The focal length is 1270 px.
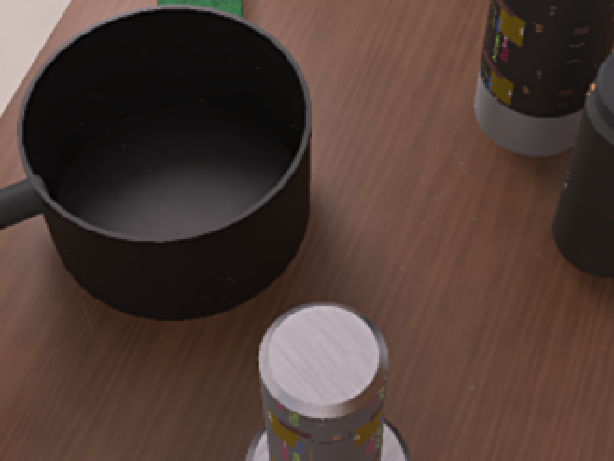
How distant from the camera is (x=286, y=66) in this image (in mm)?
754

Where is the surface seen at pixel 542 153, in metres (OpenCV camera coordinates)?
(0.149, -0.049, 0.819)

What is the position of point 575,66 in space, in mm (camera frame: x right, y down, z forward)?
(155, -95, 748)

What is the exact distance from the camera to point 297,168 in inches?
27.88

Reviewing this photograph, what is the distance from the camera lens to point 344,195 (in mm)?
808

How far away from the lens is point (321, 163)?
0.821 metres

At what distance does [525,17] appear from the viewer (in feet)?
2.369

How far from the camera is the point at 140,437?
72.2 centimetres

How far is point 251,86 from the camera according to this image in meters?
0.808

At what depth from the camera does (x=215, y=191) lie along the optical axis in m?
0.806

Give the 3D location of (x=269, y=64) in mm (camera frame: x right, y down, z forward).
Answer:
(-23, -101, 774)

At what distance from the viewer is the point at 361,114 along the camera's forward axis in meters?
0.842
